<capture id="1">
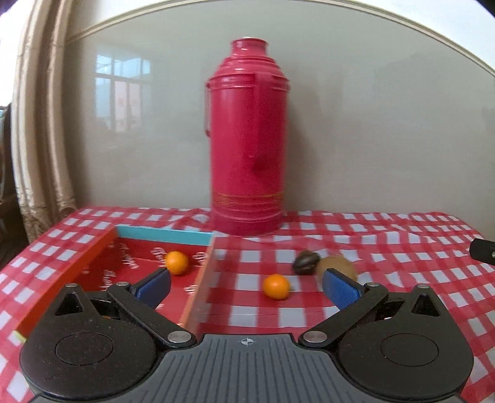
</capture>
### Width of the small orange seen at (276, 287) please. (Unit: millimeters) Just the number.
36

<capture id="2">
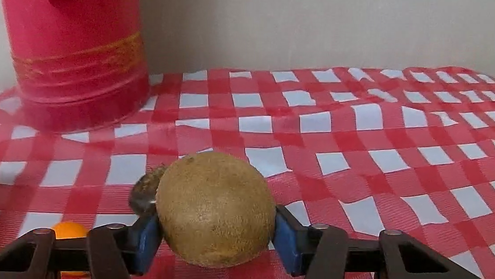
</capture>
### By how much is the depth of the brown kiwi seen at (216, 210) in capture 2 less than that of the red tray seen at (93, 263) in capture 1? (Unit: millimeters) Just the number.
147

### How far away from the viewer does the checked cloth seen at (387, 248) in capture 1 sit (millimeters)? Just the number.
373

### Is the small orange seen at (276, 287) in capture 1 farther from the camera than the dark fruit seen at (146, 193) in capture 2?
Yes.

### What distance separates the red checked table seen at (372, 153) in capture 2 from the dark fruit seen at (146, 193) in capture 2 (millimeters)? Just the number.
192

